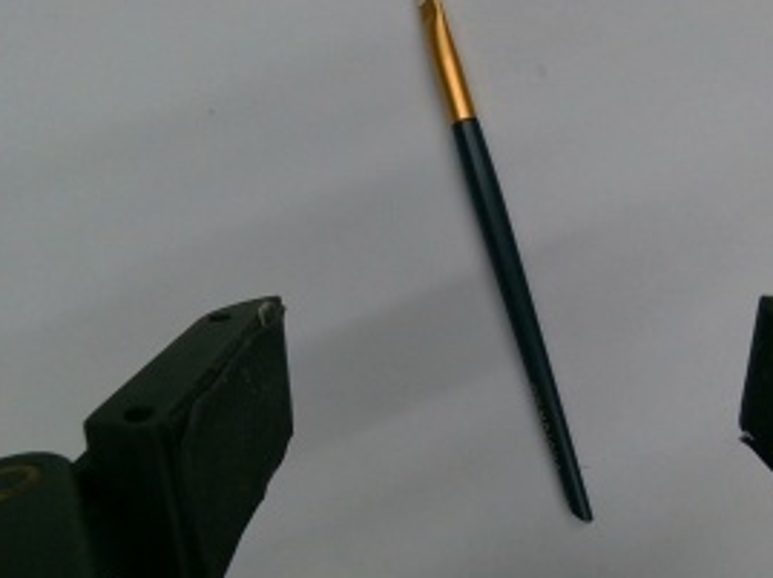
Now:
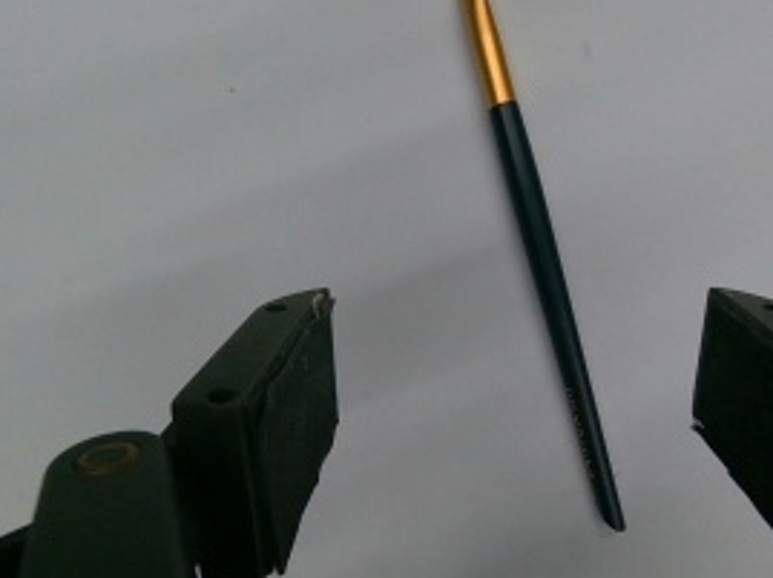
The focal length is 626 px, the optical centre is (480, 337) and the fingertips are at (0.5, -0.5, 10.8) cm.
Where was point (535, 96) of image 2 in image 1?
[495, 114]
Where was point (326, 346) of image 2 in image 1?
[276, 357]
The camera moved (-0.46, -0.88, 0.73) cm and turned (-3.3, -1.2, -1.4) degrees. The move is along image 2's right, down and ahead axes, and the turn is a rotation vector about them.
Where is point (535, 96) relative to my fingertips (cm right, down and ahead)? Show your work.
Same point in image 1: (495, 114)
Lens distortion: small
With the camera's turn undone = (495, 114) rotated by (3.3, 1.2, 1.4) degrees = (515, 73)
Shift in y = 73 - 96 = -23 px
Pixels from centre = 73 - 337 = -264 px
Depth = (focal length · move down - pixels from centre · move ahead) / shift = (626 · (-0.88) - (-264) · 0.73) / (-23) = (-550.88 - (-192.72)) / (-23) = -358.16 / (-23) = 15.6 cm
Right of the camera = (x - centre x) · depth / focal length = (535 - 480) · 15.6 / 626 = 1.4 cm
Down from the camera = (y - centre y) · depth / focal length = (96 - 337) · 15.6 / 626 = -6.0 cm
From the fingertips = (right, down, depth) - fingertips = (1.4, -6.0, 15.6) - (0.5, -0.5, 10.8) = (0.9, -5.5, 4.8) cm
Is that point where the fingertips would close? no
